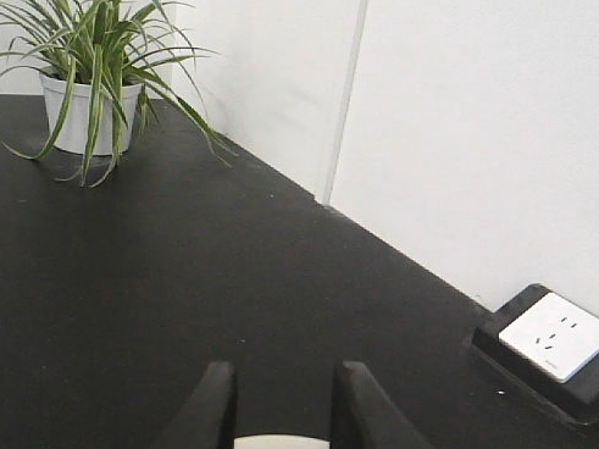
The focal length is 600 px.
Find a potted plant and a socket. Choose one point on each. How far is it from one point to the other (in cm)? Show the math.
Potted plant: at (98, 49), depth ≈ 99.9 cm
Socket: at (559, 336), depth ≈ 65.8 cm
Gap across the image ≈ 74.2 cm
Depth gap = 99.9 − 65.8 = 34.1 cm
Straight-line distance = √(gap across the image² + depth gap²) = √(74.2² + 34.1²) = 81.7 cm
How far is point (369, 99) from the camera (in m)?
0.951
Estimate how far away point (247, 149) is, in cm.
129.2
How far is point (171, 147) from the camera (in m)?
1.223
